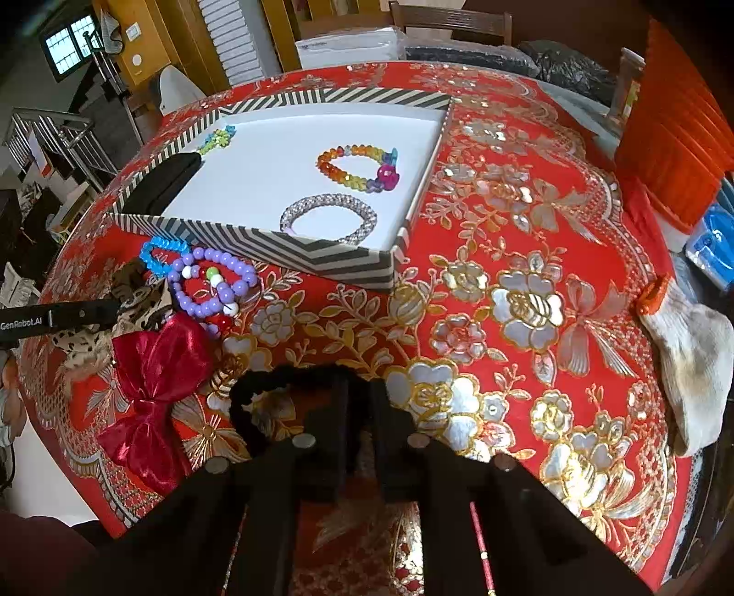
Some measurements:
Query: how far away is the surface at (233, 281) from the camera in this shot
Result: 17.5 cm
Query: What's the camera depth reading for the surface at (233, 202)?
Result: 21.6 cm
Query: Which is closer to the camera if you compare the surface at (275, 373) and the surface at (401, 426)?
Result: the surface at (401, 426)
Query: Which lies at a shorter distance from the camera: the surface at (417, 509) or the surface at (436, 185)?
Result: the surface at (417, 509)
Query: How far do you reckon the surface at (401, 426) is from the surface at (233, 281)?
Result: 14.2 cm
